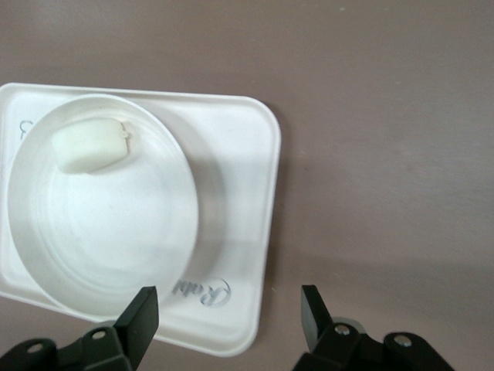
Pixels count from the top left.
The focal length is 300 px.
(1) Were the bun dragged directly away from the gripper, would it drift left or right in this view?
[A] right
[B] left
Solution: B
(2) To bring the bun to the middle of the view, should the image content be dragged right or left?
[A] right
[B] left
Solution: A
